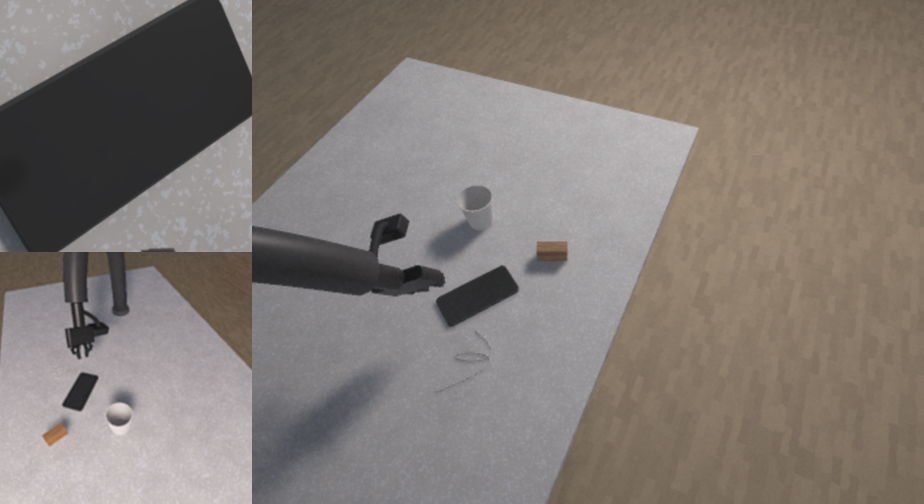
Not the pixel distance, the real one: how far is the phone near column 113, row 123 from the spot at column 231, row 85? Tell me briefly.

Around 7.7 cm.

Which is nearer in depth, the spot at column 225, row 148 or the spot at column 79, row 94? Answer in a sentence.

It looks like the spot at column 79, row 94 is nearer.

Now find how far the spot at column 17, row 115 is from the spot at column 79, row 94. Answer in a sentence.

That's roughly 3.3 cm.

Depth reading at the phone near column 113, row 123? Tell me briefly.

22.1 cm, roughly.

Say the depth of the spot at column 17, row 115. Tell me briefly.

Maybe 19.9 cm.

